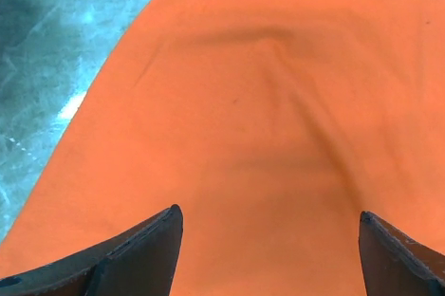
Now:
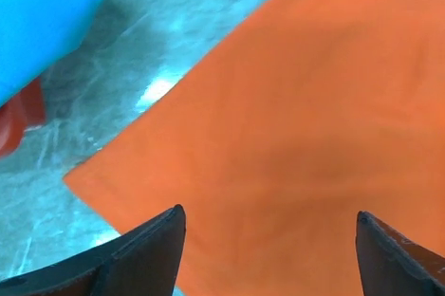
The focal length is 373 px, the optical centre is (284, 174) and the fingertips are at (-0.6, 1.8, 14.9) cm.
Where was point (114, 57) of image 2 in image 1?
[25, 54]
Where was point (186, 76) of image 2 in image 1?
[105, 67]
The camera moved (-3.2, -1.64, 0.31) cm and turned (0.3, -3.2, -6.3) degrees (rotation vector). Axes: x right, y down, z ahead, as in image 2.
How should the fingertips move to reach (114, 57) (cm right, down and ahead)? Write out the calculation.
In image 1: (25, 54)
Lens distortion: small
Without the rotation = (25, 54) rotated by (-0.3, 3.2, 6.3) degrees = (69, 35)
Shift in x = 69 − 114 = -45 px
Pixels from centre = 69 − 284 = -215 px
Depth = (focal length × move right − pixels from centre × move ahead) ÷ shift = (373 × (-3.2) − (-215) × 0.31) ÷ (-45) = (-1193.6 − (-66.65)) ÷ (-45) = -1126.95 ÷ (-45) = 25.0 cm
Right of the camera ≈ -11.5 cm
Down from the camera ≈ -7.9 cm
Offset = (right, down, depth) − fingertips = (-11.5, -7.9, 25.0) − (-0.6, 1.8, 14.9) = (-10.9, -9.7, 10.1) cm
Would closing now pinch that exact spot? no
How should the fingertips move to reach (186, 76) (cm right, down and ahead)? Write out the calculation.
In image 1: (105, 67)
Lens distortion: small
Without the rotation = (105, 67) rotated by (-0.3, 3.2, 6.3) degrees = (142, 54)
Shift in x = 142 − 186 = -44 px
Pixels from centre = 142 − 284 = -142 px
Depth = (focal length × move right − pixels from centre × move ahead) ÷ shift = (373 × (-3.2) − (-142) × 0.31) ÷ (-44) = (-1193.6 − (-44.02)) ÷ (-44) = -1149.58 ÷ (-44) = 26.1 cm
Right of the camera = (x − centre x) × depth ÷ focal length = (186 − 284) × 26.1 ÷ 373 = -6.9 cm
Down from the camera = (y − centre y) × depth ÷ focal length = (76 − 174) × 26.1 ÷ 373 = -6.9 cm
Offset = (right, down, depth) − fingertips = (-6.9, -6.9, 26.1) − (-0.6, 1.8, 14.9) = (-6.3, -8.7, 11.2) cm
Would closing now pinch that exact spot? no
